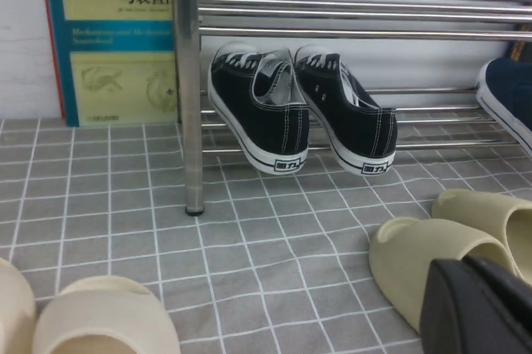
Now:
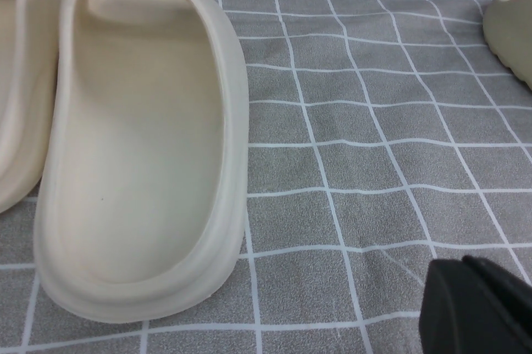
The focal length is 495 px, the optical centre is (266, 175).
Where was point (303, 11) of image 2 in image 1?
[227, 267]
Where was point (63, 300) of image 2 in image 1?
out of view
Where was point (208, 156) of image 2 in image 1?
out of view
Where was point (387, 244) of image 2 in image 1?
out of view
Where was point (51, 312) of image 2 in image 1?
out of view
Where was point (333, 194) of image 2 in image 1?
out of view
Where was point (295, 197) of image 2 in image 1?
out of view
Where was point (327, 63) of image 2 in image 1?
[248, 325]
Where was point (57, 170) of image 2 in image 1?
out of view
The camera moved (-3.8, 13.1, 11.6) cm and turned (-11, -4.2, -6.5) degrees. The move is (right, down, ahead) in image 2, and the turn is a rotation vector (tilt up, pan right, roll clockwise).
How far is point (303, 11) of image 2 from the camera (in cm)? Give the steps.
In image 1: (227, 267)
Lens distortion: small
Corrected for the turn = (227, 267) rotated by (11, 4.2, 6.5) degrees = (259, 168)
Shift in y = 168 − 11 = 157 px
Pixels from centre = 168 − 175 = -7 px
Depth = (focal length × move down − pixels from centre × move ahead) ÷ shift = (495 × 13.1 − (-7) × 11.6) ÷ 157 = (6484.5 − (-81.2)) ÷ 157 = 6565.7 ÷ 157 = 41.8 cm
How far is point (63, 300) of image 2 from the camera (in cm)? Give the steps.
In image 1: out of view, so can't triangulate
Estimated depth ≈ 18.8 cm
